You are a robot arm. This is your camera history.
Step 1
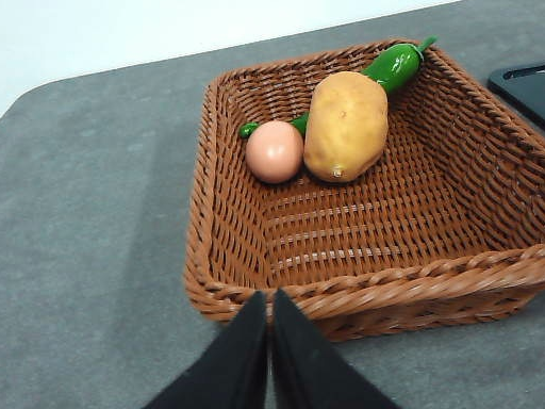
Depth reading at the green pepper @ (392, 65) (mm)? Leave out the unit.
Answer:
390
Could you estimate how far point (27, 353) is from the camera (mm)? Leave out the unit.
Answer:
279
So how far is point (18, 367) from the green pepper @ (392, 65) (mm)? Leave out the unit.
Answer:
334
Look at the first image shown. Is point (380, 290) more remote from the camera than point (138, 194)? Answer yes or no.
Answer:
No
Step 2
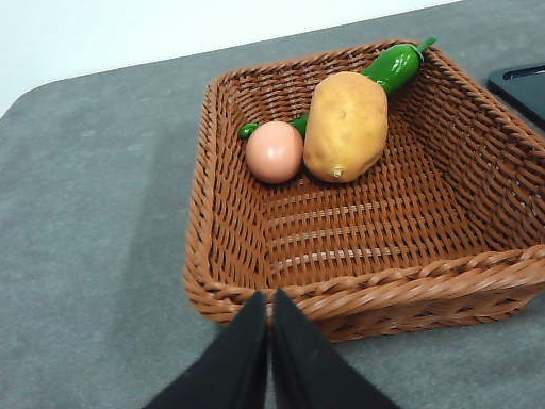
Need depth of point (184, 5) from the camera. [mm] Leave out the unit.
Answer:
655
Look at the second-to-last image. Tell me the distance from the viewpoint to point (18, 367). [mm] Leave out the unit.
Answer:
271
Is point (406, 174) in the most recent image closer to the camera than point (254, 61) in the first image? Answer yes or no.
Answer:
Yes
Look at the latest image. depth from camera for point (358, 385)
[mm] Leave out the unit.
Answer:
80
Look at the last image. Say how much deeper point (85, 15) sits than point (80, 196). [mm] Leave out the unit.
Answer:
230
